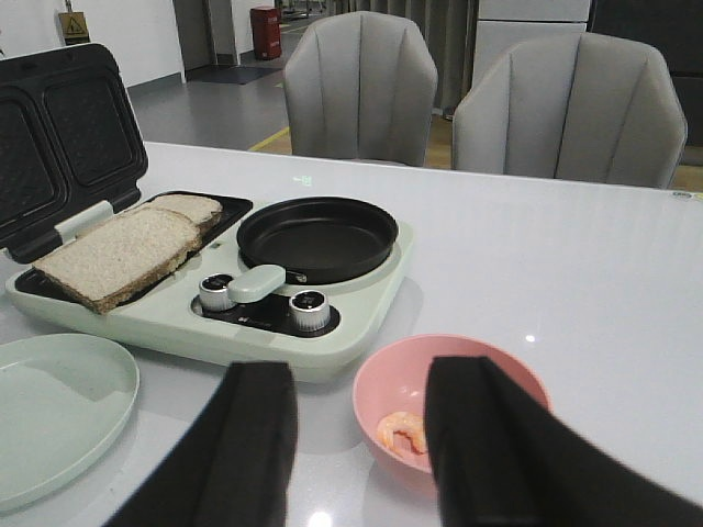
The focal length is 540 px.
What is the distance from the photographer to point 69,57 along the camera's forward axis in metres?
0.589

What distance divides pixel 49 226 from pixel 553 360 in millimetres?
516

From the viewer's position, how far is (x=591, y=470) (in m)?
0.072

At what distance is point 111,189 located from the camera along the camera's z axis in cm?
64.7

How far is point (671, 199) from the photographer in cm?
79.4

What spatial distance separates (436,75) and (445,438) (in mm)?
1681

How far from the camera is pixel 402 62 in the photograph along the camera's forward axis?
1.702 m

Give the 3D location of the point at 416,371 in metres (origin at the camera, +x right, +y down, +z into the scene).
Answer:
(0.053, 0.093, 0.419)

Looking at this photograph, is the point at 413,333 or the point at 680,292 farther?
the point at 680,292

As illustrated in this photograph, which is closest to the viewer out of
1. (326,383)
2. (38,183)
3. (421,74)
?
(326,383)

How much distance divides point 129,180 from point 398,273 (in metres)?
0.372

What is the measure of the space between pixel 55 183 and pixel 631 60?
1.136 m

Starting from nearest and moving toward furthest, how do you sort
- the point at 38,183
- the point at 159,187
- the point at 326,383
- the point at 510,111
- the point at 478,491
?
the point at 478,491 → the point at 326,383 → the point at 38,183 → the point at 159,187 → the point at 510,111

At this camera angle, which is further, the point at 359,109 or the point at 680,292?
the point at 359,109

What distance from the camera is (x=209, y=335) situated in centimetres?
43.3

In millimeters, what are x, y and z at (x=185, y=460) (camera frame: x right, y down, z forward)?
(-24, 30, 79)

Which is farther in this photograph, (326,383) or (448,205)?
(448,205)

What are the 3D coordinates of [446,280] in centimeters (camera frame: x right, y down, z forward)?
(11.0, 3.3, 60.8)

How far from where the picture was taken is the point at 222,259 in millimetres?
540

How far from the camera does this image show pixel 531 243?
686mm

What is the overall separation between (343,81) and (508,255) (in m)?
1.272

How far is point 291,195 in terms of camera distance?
0.831 m

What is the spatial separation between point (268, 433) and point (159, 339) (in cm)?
39.8
